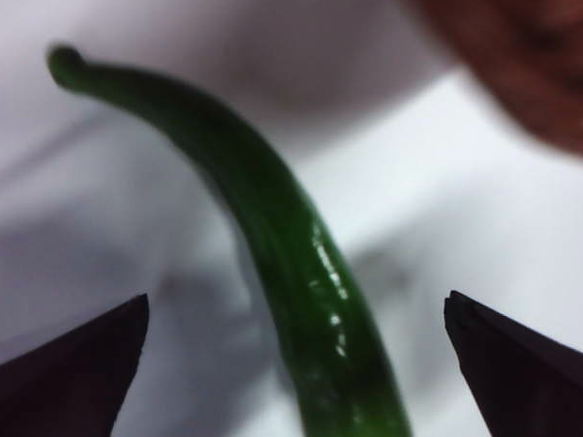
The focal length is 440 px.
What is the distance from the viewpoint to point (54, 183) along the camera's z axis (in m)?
0.144

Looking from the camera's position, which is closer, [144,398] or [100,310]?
[144,398]

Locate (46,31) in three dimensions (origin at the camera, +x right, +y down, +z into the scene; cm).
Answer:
(-8.0, -6.1, 14.5)

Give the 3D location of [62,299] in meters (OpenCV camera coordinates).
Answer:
(-0.074, 0.026, 0.144)

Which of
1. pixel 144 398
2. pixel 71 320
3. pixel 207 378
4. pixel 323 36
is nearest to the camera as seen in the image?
pixel 144 398

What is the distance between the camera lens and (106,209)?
0.478 feet

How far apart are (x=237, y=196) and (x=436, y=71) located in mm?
98

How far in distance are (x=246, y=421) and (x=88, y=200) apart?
91 millimetres

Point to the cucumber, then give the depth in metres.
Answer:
(291,267), 0.119 metres

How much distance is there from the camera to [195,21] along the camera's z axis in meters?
0.153

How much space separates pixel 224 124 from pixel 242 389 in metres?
0.088

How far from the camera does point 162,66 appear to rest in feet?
0.493

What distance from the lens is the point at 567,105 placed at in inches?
6.16

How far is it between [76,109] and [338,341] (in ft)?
0.366

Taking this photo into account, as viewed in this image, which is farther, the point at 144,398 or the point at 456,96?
the point at 456,96

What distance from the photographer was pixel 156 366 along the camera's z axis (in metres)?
0.088

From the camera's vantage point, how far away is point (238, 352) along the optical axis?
0.493 ft

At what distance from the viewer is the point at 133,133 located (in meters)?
0.148
